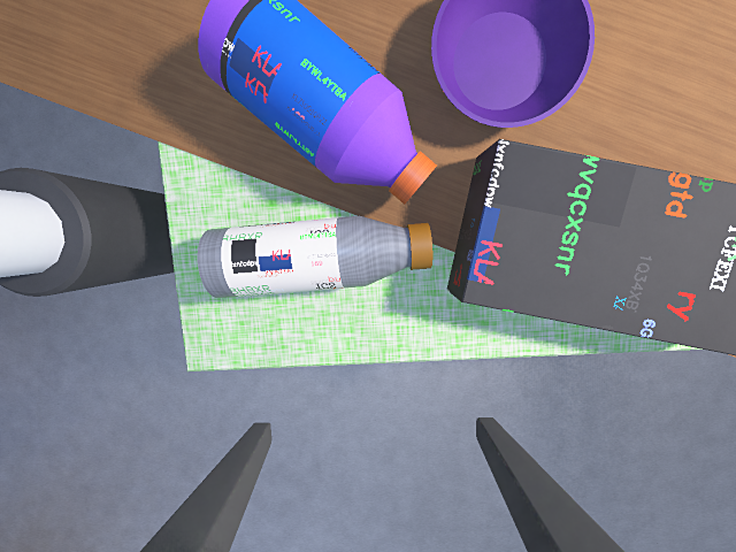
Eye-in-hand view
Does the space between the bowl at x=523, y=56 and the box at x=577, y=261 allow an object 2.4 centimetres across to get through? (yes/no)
No

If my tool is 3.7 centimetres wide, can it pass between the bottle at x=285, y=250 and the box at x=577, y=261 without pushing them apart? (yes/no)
No

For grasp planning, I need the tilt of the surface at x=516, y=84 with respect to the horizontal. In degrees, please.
0 degrees

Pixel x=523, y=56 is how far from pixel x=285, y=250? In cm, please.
19.9 centimetres

